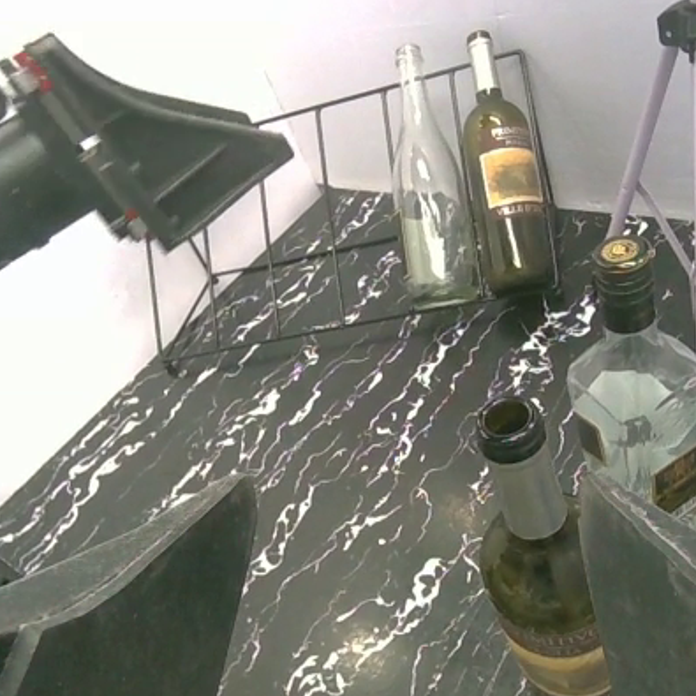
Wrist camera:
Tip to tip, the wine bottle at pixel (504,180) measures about 297 mm.
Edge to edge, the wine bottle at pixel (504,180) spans 76 mm.
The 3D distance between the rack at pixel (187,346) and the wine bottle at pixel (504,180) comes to 473 mm.
